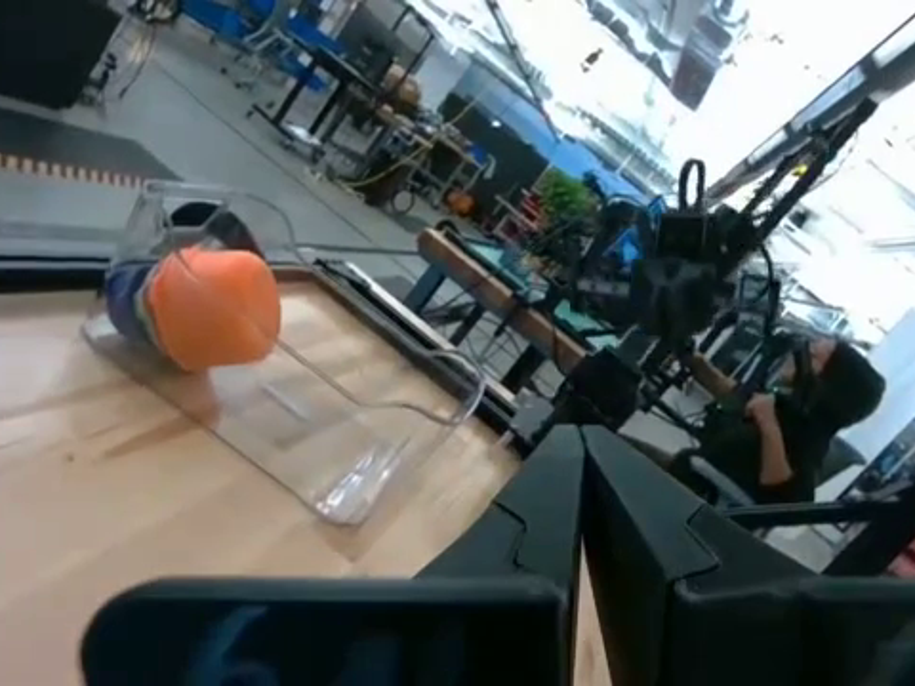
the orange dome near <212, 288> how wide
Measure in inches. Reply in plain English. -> The real-world width of the orange dome near <212, 288> is close to 3.3 inches.
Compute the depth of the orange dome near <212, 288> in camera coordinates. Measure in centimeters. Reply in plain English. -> Measured from the camera, the orange dome near <212, 288> is 40.3 centimeters away.
